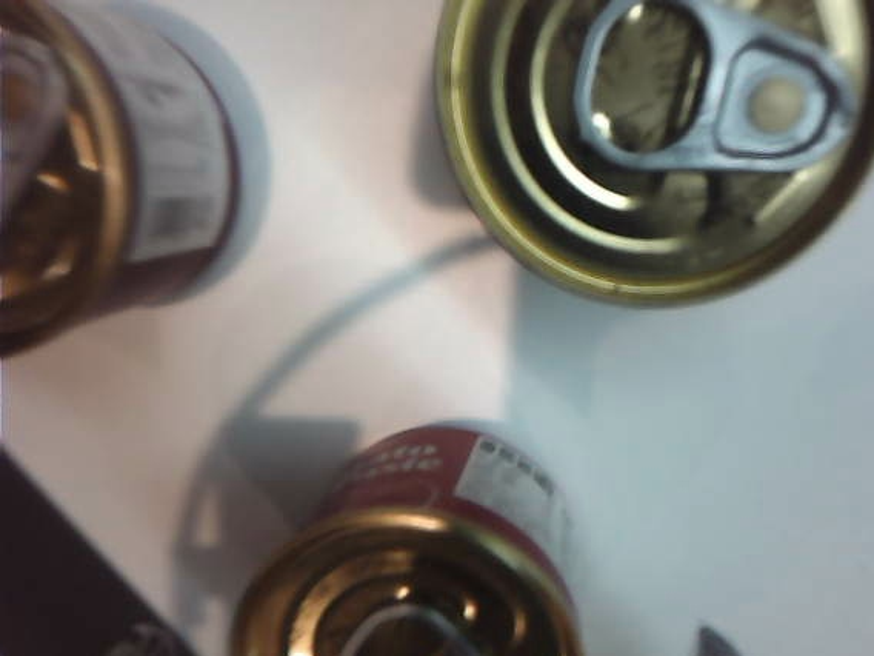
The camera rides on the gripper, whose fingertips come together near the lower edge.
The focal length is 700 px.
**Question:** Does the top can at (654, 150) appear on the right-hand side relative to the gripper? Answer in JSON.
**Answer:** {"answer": true}

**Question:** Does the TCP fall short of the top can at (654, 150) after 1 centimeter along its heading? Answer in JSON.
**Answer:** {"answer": true}

